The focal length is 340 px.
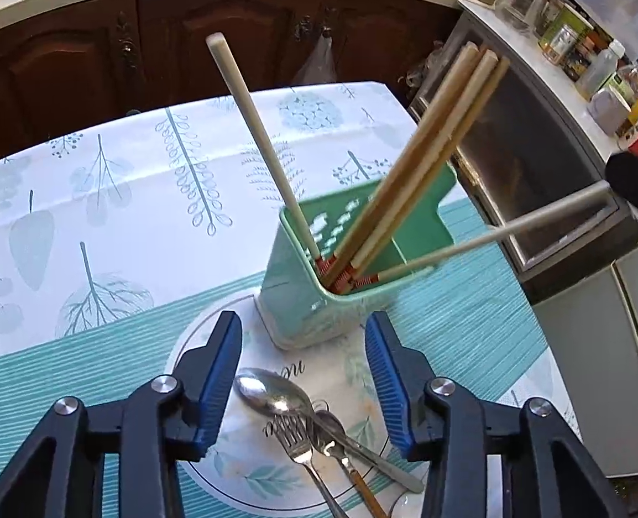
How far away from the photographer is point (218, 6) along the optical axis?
49.1 cm

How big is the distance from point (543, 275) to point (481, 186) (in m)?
0.285

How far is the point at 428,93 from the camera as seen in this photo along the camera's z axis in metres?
0.871

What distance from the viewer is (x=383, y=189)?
19.1 centimetres

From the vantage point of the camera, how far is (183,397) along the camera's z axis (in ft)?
0.250

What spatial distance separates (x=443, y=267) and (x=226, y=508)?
333mm

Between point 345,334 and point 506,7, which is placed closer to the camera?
point 345,334

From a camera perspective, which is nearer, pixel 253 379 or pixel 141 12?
pixel 253 379

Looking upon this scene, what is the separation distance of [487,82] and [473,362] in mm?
294

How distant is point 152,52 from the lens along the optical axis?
1.705 feet

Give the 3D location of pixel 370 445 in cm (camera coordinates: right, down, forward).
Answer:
(4.9, 17.0, 27.5)

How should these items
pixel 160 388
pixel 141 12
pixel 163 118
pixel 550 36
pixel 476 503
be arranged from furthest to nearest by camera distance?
pixel 550 36 → pixel 141 12 → pixel 163 118 → pixel 160 388 → pixel 476 503

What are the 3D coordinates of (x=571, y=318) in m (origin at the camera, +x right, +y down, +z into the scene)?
(0.599, 0.151, 0.633)

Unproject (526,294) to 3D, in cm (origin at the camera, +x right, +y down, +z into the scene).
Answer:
(54.5, 10.0, 77.1)

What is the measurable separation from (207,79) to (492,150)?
2.320ft

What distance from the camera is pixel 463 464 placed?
0.056 m

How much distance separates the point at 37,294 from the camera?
0.791 feet

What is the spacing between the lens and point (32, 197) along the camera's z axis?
0.273m

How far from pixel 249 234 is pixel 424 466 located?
0.291 m

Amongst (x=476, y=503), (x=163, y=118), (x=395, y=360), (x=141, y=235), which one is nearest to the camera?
(x=476, y=503)

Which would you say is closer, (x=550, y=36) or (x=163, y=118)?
(x=163, y=118)

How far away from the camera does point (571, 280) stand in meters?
0.638

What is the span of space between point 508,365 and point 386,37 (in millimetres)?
776
